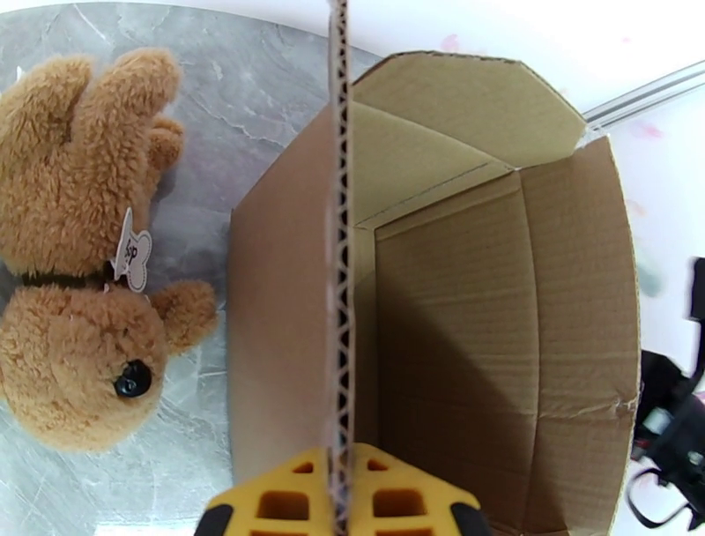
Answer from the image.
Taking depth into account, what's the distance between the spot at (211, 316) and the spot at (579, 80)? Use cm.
59.7 cm.
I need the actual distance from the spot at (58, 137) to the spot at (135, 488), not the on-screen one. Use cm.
24.2 cm.
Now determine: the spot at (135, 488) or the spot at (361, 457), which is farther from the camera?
The spot at (135, 488).
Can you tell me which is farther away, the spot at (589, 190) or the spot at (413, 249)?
The spot at (413, 249).
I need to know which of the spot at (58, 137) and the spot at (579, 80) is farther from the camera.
The spot at (579, 80).
